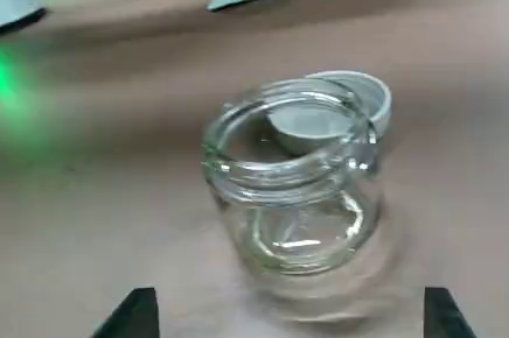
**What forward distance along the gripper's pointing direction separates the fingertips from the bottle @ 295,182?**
6 centimetres.

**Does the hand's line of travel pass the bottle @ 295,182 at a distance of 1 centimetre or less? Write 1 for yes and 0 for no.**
0

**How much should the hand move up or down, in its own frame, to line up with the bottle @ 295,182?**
Up: 3 centimetres.

